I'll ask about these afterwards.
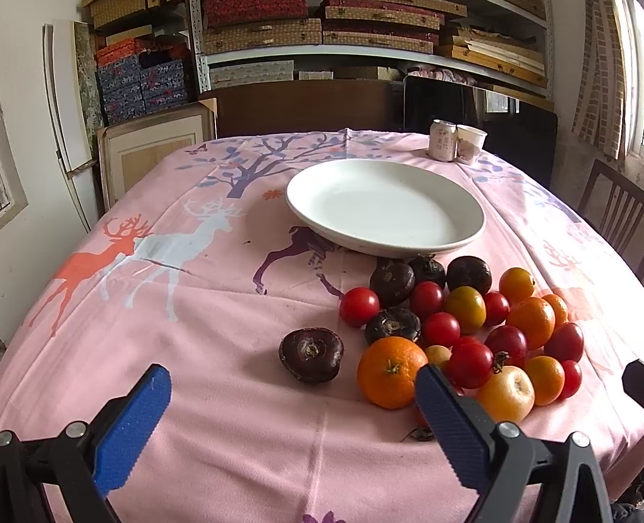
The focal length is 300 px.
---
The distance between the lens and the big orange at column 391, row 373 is 16.1cm.
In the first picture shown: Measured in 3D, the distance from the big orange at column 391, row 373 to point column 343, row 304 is 8.0cm.
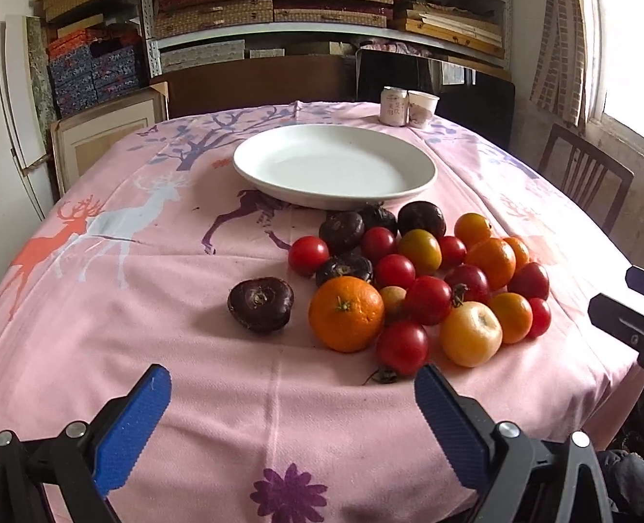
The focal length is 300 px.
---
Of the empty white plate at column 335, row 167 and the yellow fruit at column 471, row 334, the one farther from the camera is the empty white plate.
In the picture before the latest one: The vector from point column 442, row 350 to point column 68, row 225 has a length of 156.4cm.
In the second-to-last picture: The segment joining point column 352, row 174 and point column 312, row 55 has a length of 117.3cm.
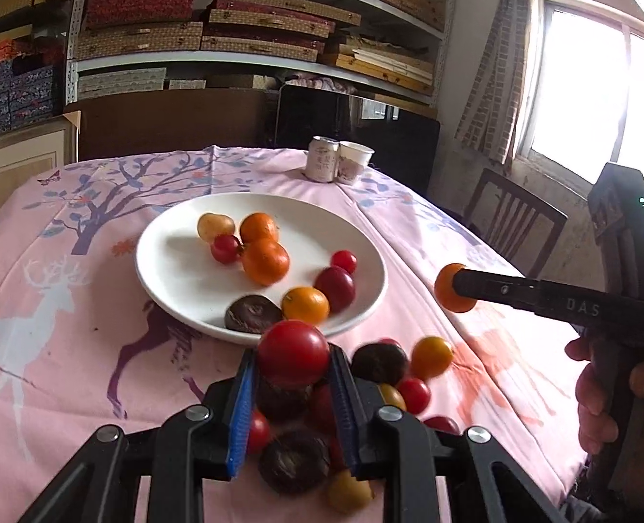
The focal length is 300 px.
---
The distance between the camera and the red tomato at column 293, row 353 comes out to 11.2cm.
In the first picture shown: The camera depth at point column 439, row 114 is 120.2cm.
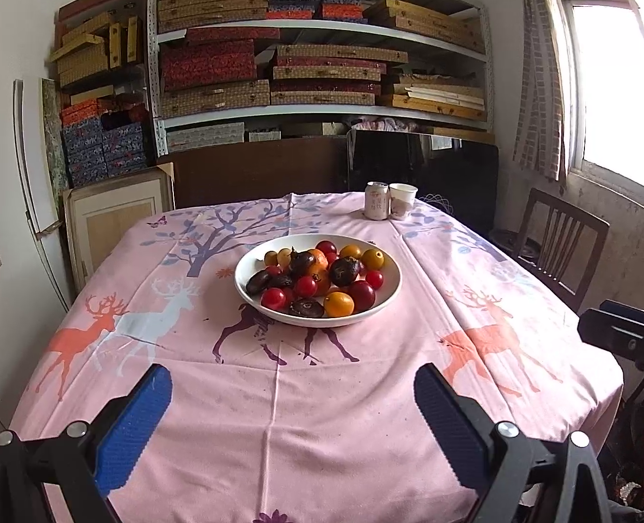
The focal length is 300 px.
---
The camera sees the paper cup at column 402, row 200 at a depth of 74.0cm.
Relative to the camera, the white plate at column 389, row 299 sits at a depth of 39.2cm.
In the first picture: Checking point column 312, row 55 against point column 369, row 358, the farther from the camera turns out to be point column 312, row 55.
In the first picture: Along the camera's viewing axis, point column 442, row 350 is 18.9cm out.
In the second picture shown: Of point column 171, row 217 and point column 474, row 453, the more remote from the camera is point column 171, row 217.
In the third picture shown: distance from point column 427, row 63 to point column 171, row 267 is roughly 183.7cm
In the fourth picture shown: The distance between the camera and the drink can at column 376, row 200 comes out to 74.4cm.
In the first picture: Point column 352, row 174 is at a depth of 46.0cm.
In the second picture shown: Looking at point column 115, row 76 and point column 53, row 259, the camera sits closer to point column 53, row 259.
